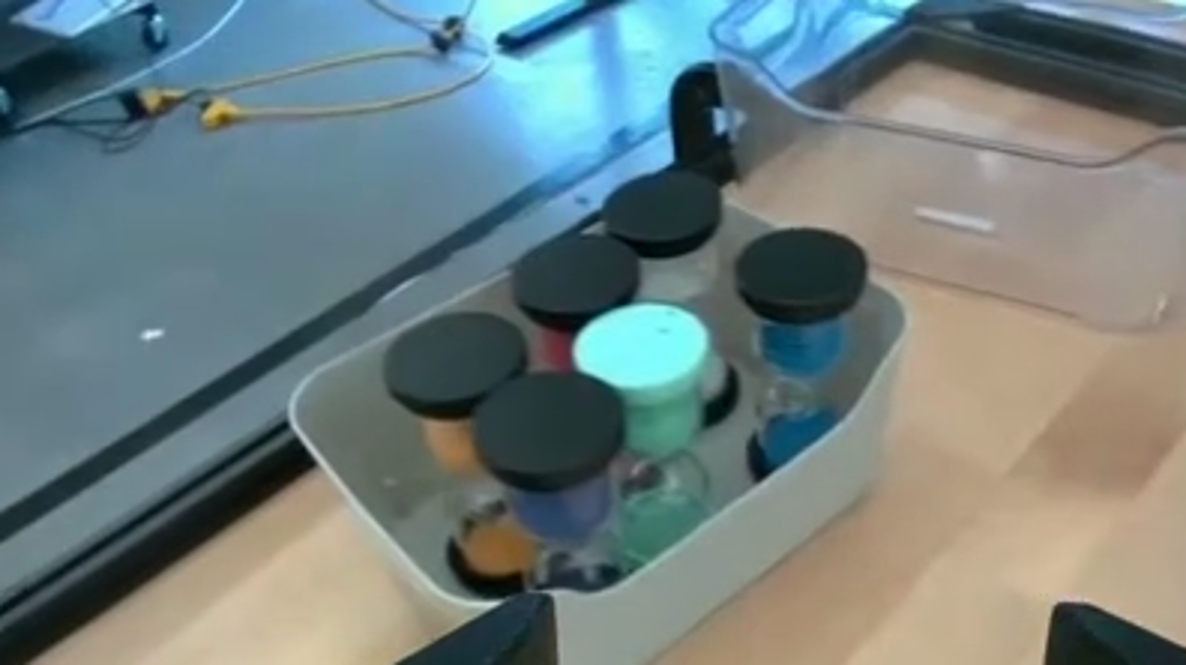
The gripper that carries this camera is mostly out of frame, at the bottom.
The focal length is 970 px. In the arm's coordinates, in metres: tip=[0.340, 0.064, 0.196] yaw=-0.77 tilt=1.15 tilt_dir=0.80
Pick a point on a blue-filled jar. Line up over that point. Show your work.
Blue-filled jar: at (801, 268)
Going straight down, the gripper lands: below the picture
Offset right in the picture ~ 0.021 m
Offset up in the picture ~ 0.225 m
Picture right, in the arm's axes = (cos(yaw), sin(yaw)) = (cos(-0.77), sin(-0.77)) = (0.718, -0.696)
Picture up, in the arm's axes = (-sin(yaw), cos(yaw)) = (0.696, 0.718)
Move = offset right * picture right + offset up * picture up = 0.021 * (0.718, -0.696) + 0.225 * (0.696, 0.718) = (0.172, 0.147) m
New position = tip + move = (0.340, 0.064) + (0.172, 0.147) = (0.512, 0.211) m
Distance to move = sqrt(0.172**2 + 0.147**2) = 0.226 m
Lined up before the move (within 0.02 m)? 0.226 >= 0.02, so no
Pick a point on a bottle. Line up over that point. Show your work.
Bottle: at (642, 351)
Going straight down, the gripper lands: below the picture
Offset right in the picture ~ -0.032 m
Offset up in the picture ~ 0.189 m
Picture right, in the arm's axes = (cos(yaw), sin(yaw)) = (cos(-0.77), sin(-0.77)) = (0.718, -0.696)
Picture up, in the arm's axes = (-sin(yaw), cos(yaw)) = (0.696, 0.718)
Move = offset right * picture right + offset up * picture up = -0.032 * (0.718, -0.696) + 0.189 * (0.696, 0.718) = (0.109, 0.158) m
New position = tip + move = (0.340, 0.064) + (0.109, 0.158) = (0.449, 0.222) m
Distance to move = sqrt(0.109**2 + 0.158**2) = 0.192 m
Lined up before the move (within 0.02 m)? 0.192 >= 0.02, so no
